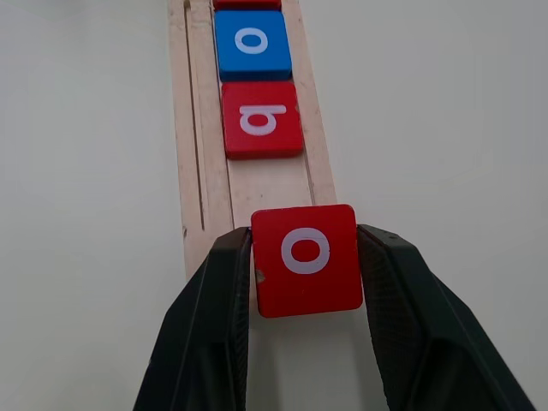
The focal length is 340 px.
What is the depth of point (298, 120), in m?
0.13
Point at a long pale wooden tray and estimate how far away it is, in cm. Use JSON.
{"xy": [223, 190], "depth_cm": 12.8}
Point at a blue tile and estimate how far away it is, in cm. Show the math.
Pixel: (252, 38)
Edge pixels: (217, 46), (288, 44)
Apparent size = √((288 − 217)² + (46 − 44)²) = 71 px
Real size ≈ 2.9 cm
Distance = focal length × real size ÷ apparent size = 340 × 2.9 ÷ 71 = 13.9 cm
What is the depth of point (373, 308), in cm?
8.4
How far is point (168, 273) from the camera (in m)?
0.12
